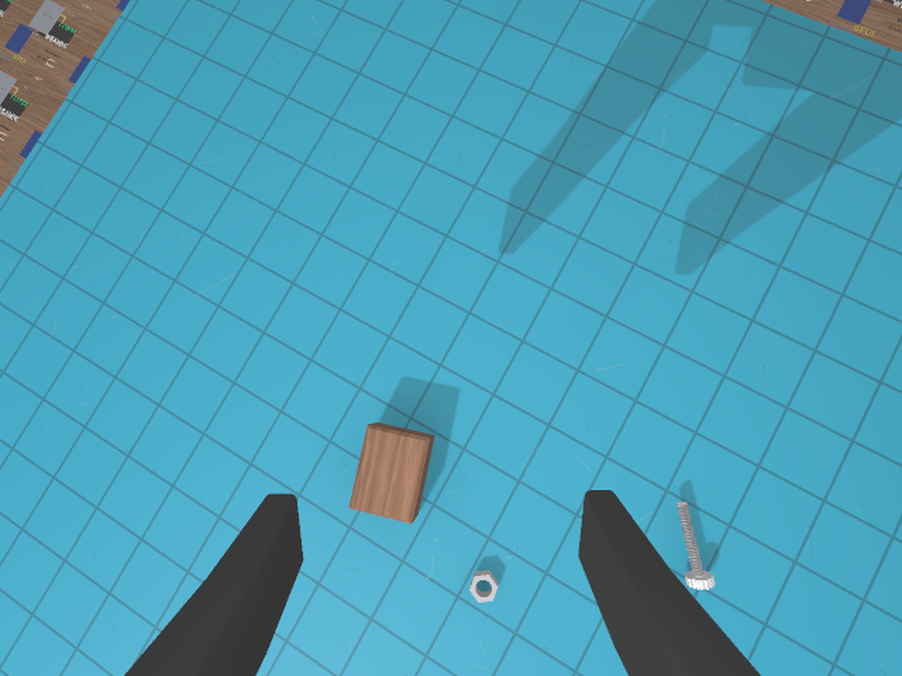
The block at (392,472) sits 6.8 cm from the gripper's fingertips.
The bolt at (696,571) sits 11.9 cm from the gripper's fingertips.
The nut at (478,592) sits 9.0 cm from the gripper's fingertips.
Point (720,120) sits 20.4 cm from the gripper's fingertips.
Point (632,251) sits 14.2 cm from the gripper's fingertips.
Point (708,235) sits 16.3 cm from the gripper's fingertips.
